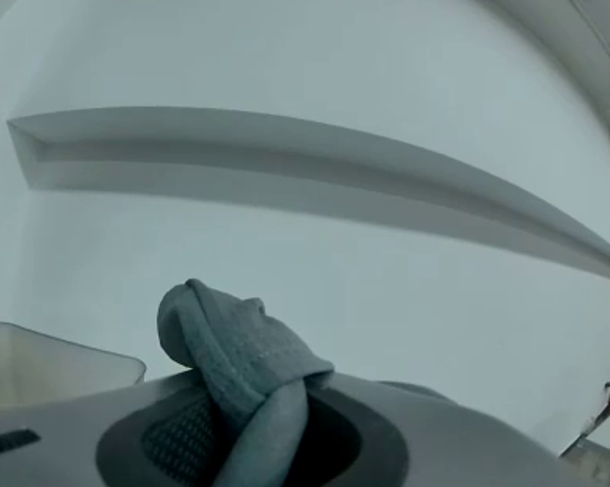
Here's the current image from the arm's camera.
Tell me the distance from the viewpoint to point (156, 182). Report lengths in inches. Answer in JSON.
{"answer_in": 19.6}
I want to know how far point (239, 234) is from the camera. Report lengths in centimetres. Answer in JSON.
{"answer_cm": 53.5}
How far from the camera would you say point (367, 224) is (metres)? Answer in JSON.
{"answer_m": 0.618}
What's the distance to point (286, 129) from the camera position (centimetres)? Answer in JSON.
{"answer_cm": 47.6}
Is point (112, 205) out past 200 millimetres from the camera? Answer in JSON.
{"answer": true}
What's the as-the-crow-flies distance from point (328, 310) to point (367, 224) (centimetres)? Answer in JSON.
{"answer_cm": 24.0}
